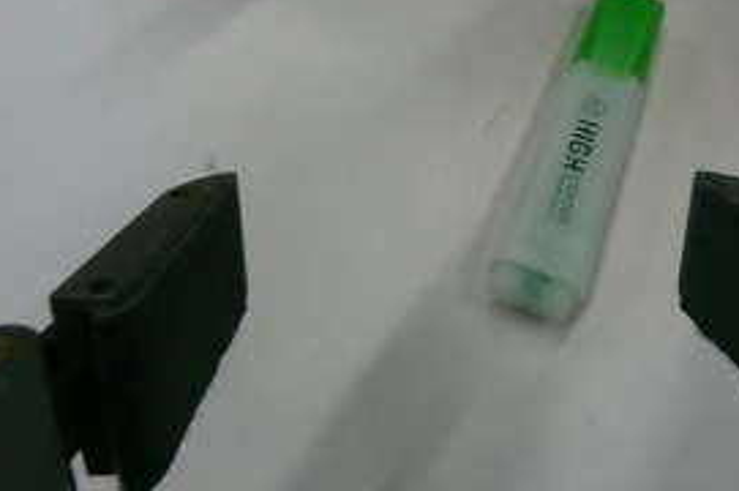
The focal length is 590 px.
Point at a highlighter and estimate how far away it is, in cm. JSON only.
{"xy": [554, 225], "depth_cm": 15.2}
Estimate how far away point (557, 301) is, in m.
0.145
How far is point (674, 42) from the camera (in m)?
0.208
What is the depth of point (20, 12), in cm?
21.6
